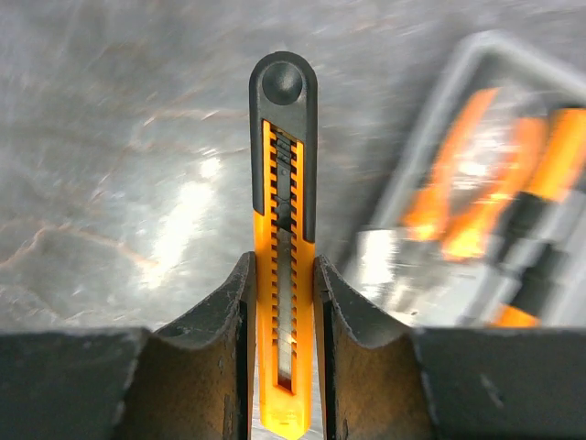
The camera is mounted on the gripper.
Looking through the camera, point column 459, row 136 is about 193 mm away.
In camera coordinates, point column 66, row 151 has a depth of 213 mm.
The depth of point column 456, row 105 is 193 mm.
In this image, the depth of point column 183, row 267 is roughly 221 mm.
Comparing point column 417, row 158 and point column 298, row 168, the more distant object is point column 417, row 158.
